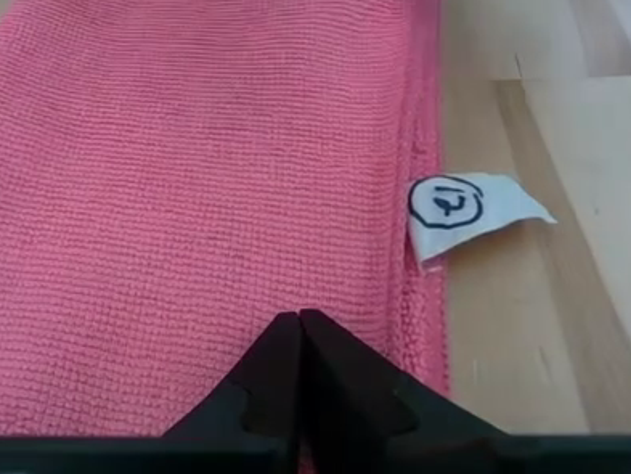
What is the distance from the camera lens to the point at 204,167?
0.136 metres

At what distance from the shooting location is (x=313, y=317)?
10.1cm

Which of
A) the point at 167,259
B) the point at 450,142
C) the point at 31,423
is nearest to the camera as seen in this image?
the point at 31,423

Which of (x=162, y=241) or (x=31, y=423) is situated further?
(x=162, y=241)

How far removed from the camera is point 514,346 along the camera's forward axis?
0.118 meters

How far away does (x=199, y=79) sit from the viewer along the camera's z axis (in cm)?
15.3

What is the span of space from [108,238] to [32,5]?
0.313 feet

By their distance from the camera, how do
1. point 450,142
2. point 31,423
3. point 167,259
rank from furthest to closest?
1. point 450,142
2. point 167,259
3. point 31,423

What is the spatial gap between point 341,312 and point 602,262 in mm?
62

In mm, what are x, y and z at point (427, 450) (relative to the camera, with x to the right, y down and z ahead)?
(10, 19, 48)

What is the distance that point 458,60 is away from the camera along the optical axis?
0.164 metres

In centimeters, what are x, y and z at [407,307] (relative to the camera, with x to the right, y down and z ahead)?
(2.0, 1.6, 11.8)

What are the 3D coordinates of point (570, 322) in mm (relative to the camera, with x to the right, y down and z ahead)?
(55, 19, 121)

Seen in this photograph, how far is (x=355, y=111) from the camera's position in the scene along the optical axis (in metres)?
0.147

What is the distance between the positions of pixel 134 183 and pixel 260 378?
8.0cm

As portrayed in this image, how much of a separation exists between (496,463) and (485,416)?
0.078 meters

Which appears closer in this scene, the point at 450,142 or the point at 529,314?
the point at 529,314

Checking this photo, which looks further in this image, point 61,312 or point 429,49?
point 429,49

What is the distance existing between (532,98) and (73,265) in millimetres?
132

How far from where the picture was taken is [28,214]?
0.125 metres

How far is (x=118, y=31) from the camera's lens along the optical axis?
16.2cm

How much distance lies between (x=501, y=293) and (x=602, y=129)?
60mm

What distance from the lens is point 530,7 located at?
6.96 inches
